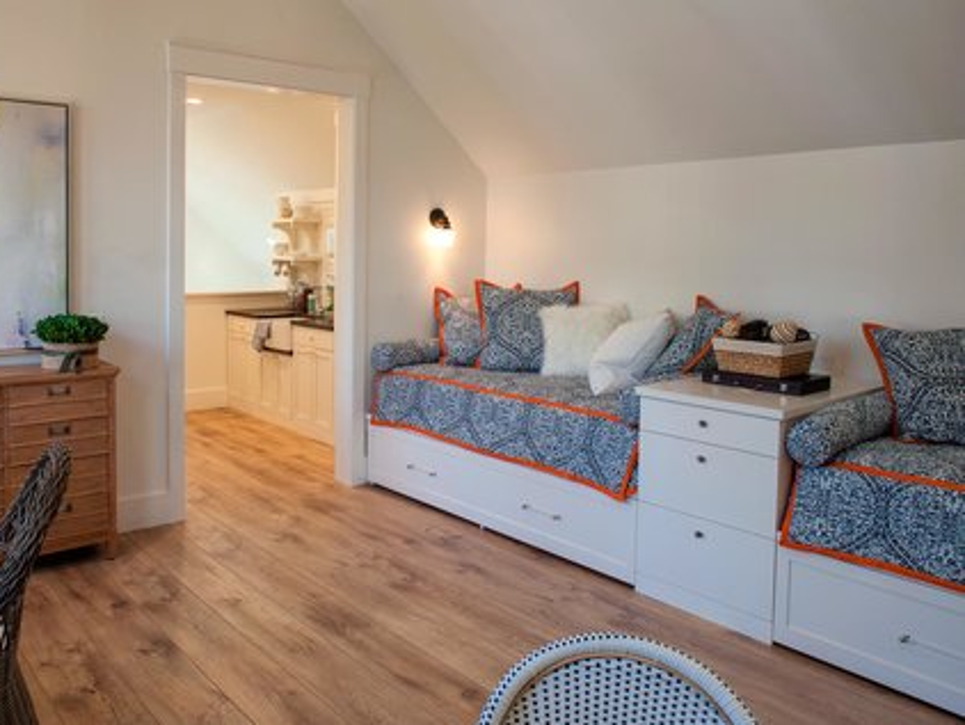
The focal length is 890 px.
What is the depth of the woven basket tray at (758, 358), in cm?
345.5
